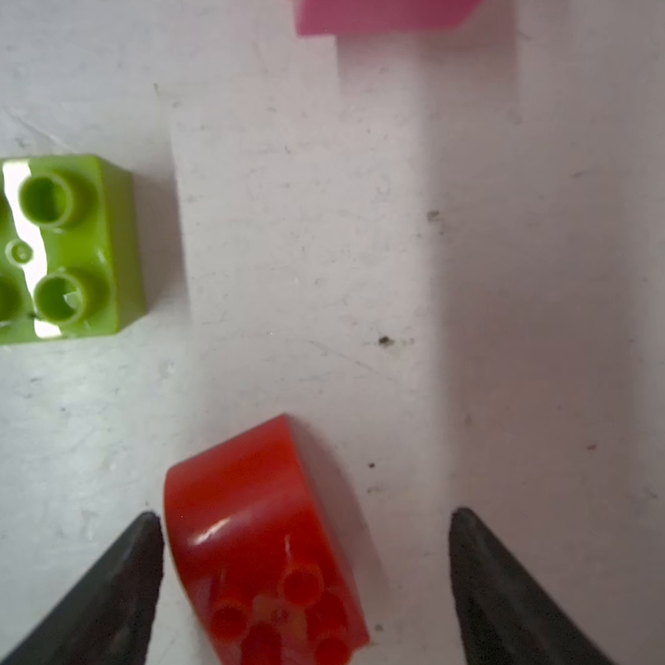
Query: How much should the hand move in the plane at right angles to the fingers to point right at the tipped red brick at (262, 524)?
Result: 1.1 centimetres left, then 1.0 centimetres up
